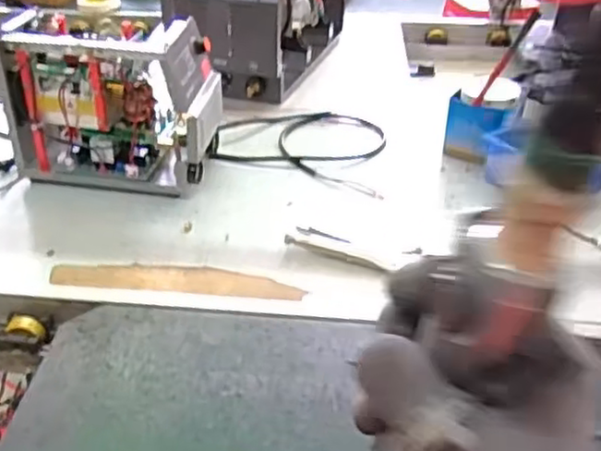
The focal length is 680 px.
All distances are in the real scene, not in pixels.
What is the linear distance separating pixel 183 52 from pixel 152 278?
0.32 m

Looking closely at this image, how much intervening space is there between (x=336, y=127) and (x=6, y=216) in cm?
57.1

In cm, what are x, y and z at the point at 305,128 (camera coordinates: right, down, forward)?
(0.6, -17.0, 119.3)

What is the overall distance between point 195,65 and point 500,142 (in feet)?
1.53

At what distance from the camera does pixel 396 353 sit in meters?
0.24

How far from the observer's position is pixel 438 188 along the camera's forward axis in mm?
1050

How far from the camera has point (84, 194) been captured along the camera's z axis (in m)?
1.02

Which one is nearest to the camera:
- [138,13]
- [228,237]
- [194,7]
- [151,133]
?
[228,237]

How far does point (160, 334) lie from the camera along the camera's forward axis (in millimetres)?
754

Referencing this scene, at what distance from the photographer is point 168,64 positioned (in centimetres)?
88.3

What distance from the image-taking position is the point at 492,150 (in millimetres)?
1050

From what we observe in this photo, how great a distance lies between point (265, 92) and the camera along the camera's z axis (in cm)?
128.7

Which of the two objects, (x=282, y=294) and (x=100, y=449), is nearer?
(x=100, y=449)

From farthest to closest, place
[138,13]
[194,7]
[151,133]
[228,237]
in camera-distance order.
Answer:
[138,13] > [194,7] > [151,133] > [228,237]

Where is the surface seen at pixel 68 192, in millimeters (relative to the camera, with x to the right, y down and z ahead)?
(-357, -51, 1017)

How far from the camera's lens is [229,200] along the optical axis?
99.5cm

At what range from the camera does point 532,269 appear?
21.7cm

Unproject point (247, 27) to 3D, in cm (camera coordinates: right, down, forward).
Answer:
(-9.6, -35.5, 120.9)

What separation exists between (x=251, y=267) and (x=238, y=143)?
338mm

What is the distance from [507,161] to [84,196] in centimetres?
63.9

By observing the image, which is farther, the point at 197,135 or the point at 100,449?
the point at 197,135

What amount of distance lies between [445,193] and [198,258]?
39.9 cm

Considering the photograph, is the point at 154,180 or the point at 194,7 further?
the point at 194,7
